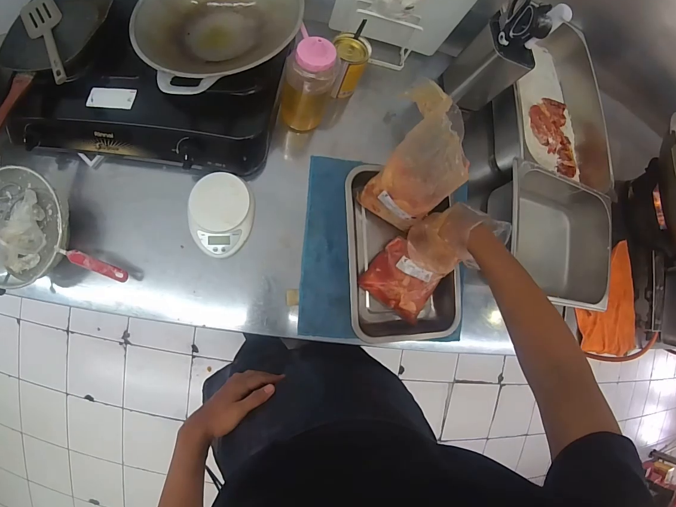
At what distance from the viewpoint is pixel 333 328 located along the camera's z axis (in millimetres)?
653

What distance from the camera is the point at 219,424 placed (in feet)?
1.482

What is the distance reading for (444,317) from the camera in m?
0.671

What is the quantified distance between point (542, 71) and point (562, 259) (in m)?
0.520

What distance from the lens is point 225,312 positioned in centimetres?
63.6

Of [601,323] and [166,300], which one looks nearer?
[166,300]

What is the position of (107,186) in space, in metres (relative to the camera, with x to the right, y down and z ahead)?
(-0.455, -0.145, 0.622)

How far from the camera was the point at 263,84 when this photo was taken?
0.571m

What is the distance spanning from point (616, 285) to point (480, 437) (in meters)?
1.109

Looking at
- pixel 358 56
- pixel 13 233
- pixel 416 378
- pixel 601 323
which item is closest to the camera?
pixel 13 233

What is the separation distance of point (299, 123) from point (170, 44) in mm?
293

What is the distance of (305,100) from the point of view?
1.913 ft

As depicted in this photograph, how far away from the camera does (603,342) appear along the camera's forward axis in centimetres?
81.1

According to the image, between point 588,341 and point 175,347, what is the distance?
1.486 meters

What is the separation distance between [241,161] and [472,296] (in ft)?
1.788

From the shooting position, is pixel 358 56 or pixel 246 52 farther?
pixel 358 56

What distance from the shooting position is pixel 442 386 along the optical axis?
156.6 cm

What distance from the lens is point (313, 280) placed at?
2.174ft

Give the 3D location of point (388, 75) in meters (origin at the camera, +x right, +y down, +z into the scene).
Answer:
(0.138, -0.447, 0.840)

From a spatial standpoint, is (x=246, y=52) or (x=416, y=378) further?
(x=416, y=378)

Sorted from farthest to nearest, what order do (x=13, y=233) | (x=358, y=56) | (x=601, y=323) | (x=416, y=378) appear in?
(x=416, y=378) > (x=601, y=323) > (x=358, y=56) > (x=13, y=233)

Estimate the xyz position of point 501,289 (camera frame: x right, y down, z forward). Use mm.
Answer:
(223, 45, 462)

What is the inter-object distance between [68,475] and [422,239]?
1.933 meters
